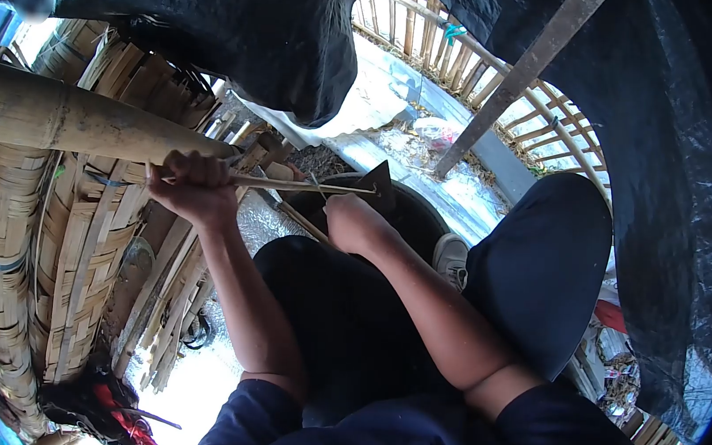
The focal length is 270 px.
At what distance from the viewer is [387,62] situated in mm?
1030

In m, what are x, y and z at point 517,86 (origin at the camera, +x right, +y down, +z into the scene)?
(0.376, -0.309, 0.483)

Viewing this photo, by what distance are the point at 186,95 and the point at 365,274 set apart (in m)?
0.457

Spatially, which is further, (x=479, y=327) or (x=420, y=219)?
(x=420, y=219)

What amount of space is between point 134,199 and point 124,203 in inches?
1.15

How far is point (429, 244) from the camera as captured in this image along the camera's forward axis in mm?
691

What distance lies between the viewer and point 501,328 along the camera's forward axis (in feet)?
0.894

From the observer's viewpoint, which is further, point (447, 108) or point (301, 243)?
point (447, 108)

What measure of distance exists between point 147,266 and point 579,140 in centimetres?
328.2

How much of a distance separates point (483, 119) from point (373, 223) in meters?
0.542

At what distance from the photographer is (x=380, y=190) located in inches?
26.09

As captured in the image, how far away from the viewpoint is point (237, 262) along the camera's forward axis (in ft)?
1.024

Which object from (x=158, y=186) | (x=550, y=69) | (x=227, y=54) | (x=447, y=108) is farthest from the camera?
(x=447, y=108)

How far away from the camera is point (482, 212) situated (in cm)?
104.5

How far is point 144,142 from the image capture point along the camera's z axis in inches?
11.50

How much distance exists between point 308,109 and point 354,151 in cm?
32.4

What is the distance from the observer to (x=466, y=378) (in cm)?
26.6

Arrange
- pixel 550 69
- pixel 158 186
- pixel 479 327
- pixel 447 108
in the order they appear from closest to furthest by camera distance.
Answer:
1. pixel 158 186
2. pixel 479 327
3. pixel 550 69
4. pixel 447 108

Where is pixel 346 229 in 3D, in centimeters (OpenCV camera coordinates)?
(-1.2, 0.8, 33.4)

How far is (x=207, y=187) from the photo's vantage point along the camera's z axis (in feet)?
0.896

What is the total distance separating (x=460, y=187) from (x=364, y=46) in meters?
0.780

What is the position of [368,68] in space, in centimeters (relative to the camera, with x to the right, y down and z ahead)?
(6.2, -69.7, 109.0)
